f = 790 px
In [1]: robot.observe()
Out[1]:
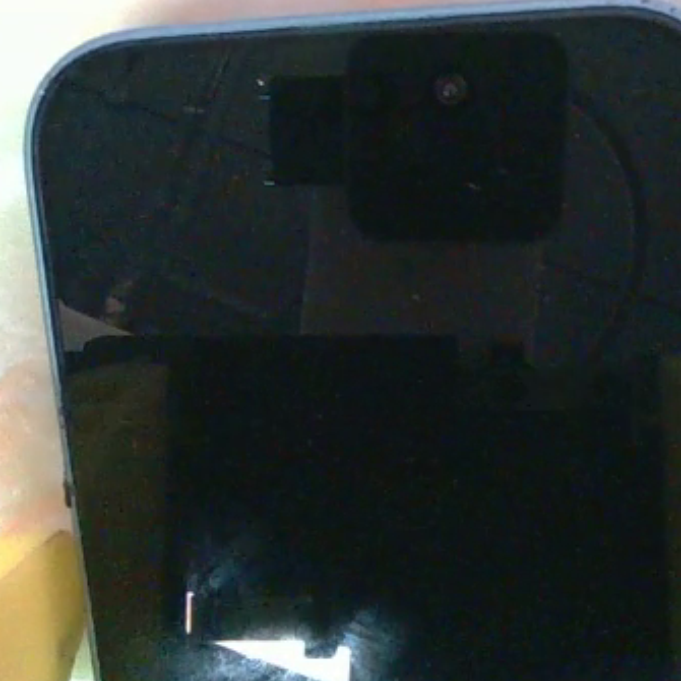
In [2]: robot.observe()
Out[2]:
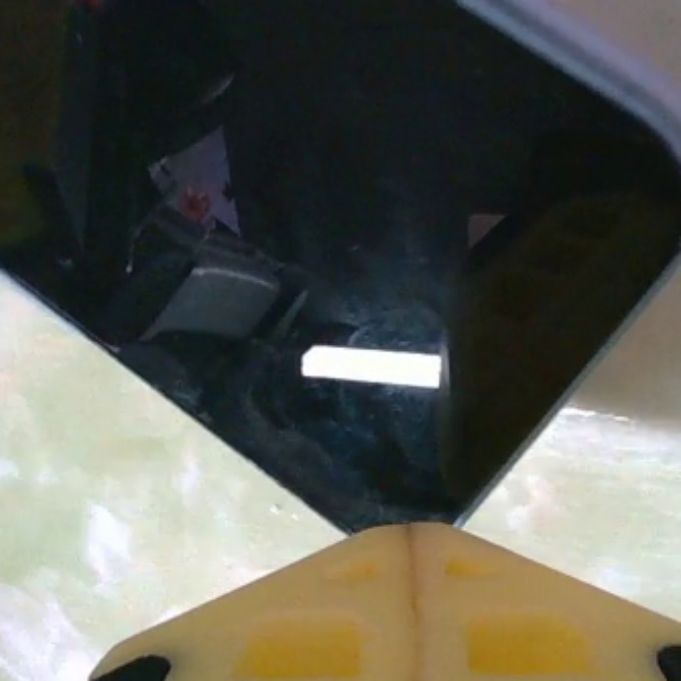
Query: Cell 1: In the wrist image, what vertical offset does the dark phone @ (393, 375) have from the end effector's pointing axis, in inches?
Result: 1 inch up
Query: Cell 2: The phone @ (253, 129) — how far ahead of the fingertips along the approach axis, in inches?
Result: 1 inch
